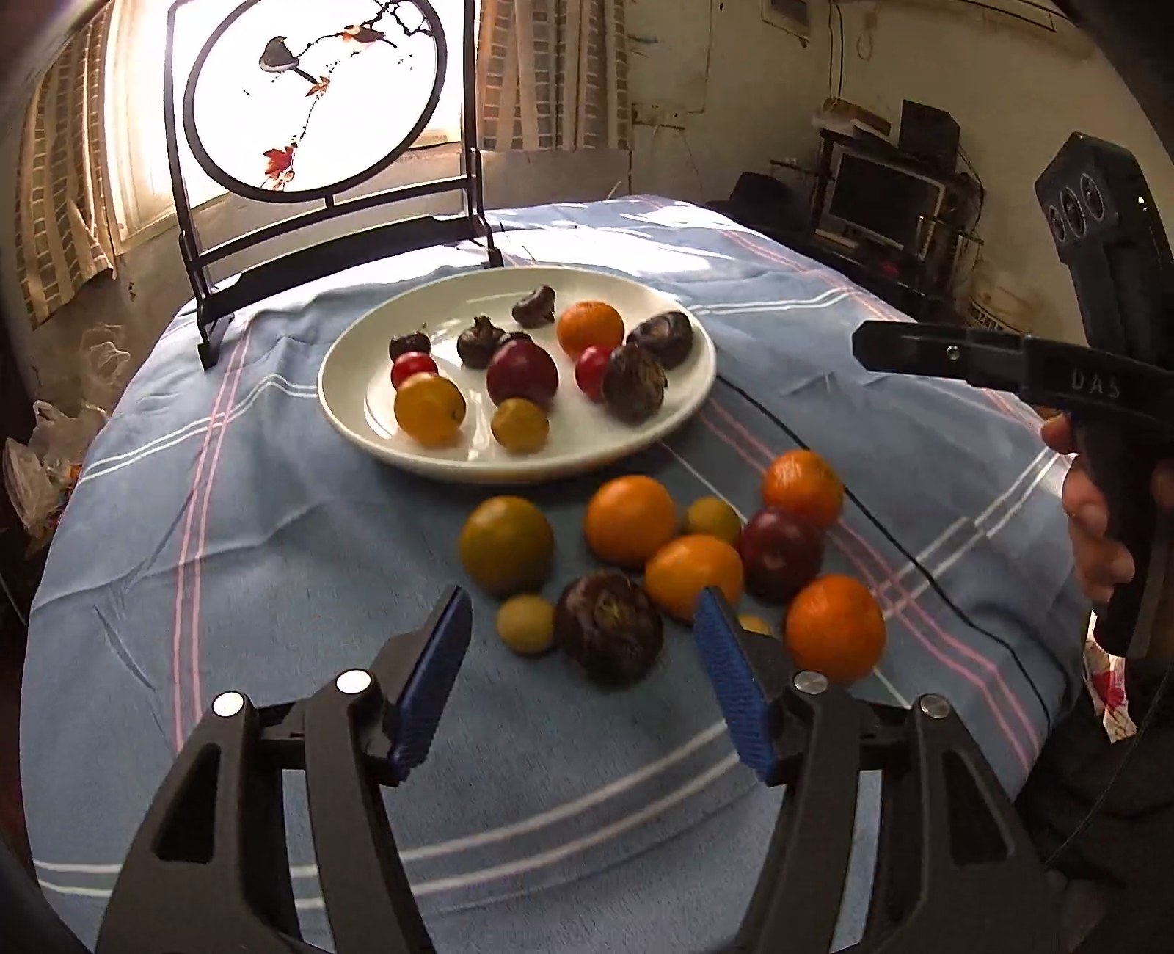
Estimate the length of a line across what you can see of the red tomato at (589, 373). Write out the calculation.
Physical size ≈ 2.9 cm
Edges: (585, 394), (596, 346)
Apparent size = sqrt((596 - 585)^2 + (394 - 346)^2) = 49 px
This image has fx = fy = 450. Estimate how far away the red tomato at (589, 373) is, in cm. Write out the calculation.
Distance from the camera = focal length * physical size / apparent size = 450 * 2.9 / 49 = 26.6 cm
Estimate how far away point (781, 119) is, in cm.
111.0
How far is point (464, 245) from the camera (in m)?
0.544
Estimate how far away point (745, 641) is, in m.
0.089
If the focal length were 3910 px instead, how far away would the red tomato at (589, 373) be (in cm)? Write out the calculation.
Distance from the camera = focal length * physical size / apparent size = 3910 * 2.9 / 49 = 231.4 cm
